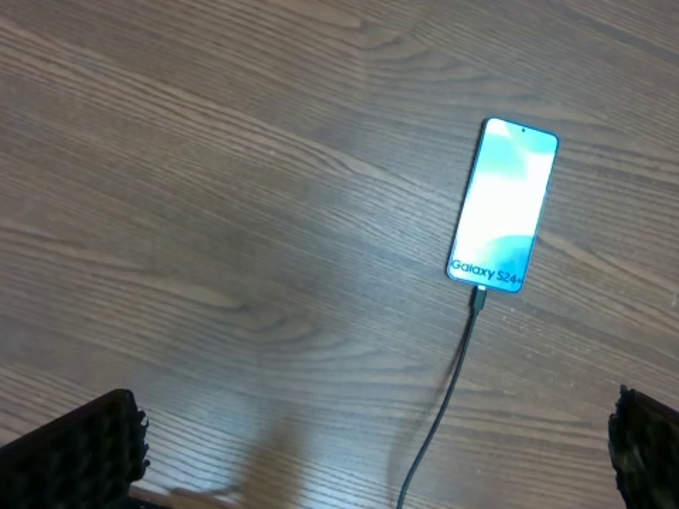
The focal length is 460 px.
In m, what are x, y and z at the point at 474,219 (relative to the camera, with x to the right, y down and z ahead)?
(0.127, -0.033, 0.427)

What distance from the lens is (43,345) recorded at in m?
0.42

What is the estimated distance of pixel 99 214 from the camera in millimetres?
421

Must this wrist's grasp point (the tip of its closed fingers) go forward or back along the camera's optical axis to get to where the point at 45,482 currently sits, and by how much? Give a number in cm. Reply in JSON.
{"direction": "back", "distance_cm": 2.8}

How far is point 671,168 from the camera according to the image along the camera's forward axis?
43.9 cm

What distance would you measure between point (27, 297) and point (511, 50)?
49.9cm

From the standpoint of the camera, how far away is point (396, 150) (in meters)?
0.43

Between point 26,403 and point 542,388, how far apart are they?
1.576ft

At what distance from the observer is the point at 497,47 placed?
1.407ft

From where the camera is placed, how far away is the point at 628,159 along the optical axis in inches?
17.21

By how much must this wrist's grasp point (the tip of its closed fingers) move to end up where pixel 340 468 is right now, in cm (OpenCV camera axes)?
(-0.3, 17.0, 34.1)

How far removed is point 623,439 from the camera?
0.290 ft

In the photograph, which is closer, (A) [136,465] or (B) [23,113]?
(A) [136,465]

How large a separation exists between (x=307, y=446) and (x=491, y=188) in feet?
0.98

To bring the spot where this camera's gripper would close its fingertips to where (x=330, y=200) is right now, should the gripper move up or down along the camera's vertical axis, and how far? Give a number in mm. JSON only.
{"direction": "up", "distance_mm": 84}

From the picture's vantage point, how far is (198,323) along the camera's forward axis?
1.401ft

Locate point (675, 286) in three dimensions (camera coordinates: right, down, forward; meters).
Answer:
(0.339, 0.032, 0.443)

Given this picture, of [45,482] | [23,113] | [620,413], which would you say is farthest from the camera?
[23,113]

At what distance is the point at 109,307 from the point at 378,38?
0.35 metres

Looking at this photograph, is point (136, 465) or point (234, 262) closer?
point (136, 465)

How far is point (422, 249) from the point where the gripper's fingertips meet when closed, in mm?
347

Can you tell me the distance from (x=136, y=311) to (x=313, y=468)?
0.22 m

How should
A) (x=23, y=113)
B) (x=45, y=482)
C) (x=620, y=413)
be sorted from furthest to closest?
1. (x=23, y=113)
2. (x=620, y=413)
3. (x=45, y=482)

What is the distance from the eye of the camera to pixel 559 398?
1.450ft

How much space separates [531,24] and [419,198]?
200 mm

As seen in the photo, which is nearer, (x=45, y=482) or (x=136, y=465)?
(x=45, y=482)

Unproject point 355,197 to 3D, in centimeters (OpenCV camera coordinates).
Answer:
(1.6, -5.3, 42.8)
